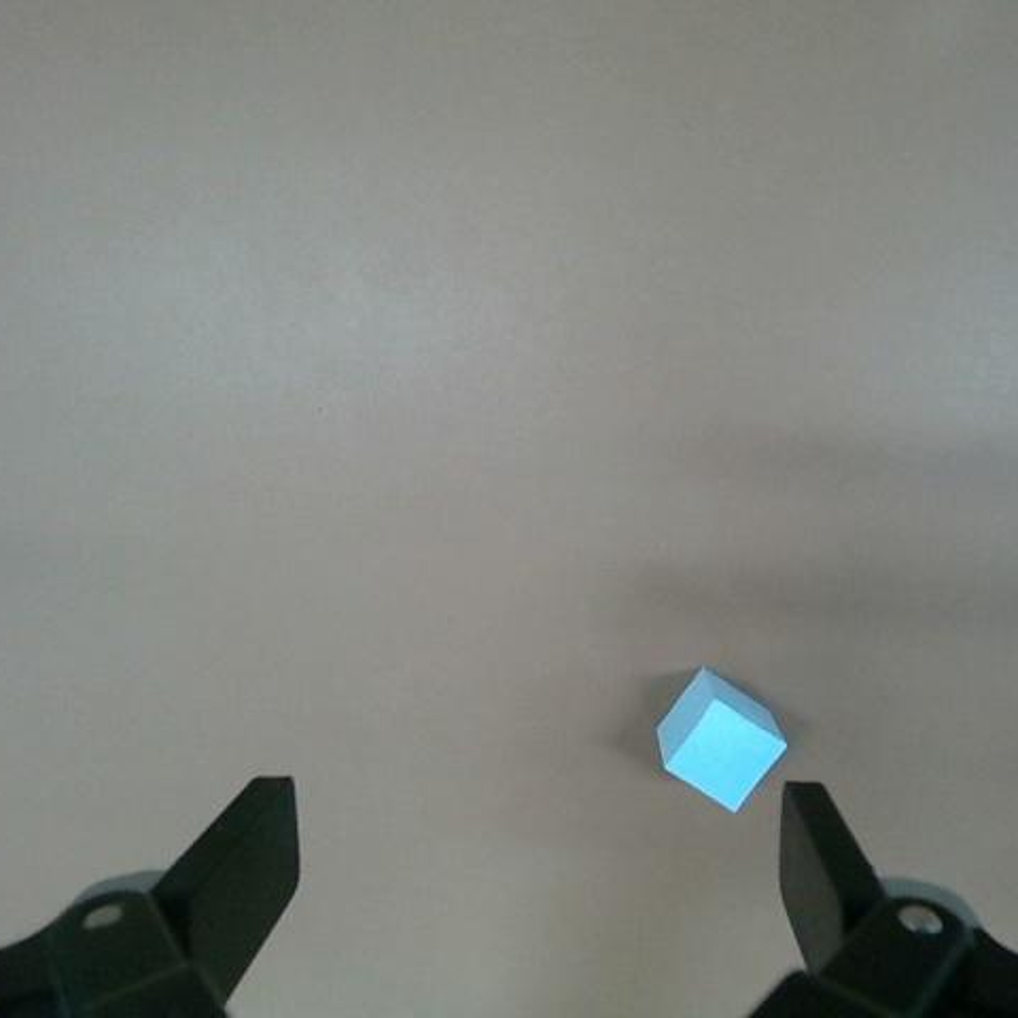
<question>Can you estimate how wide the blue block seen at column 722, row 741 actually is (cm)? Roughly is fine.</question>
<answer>It's about 8 cm across.</answer>
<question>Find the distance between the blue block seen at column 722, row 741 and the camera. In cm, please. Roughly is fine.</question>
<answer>Estimated at 54 cm.</answer>
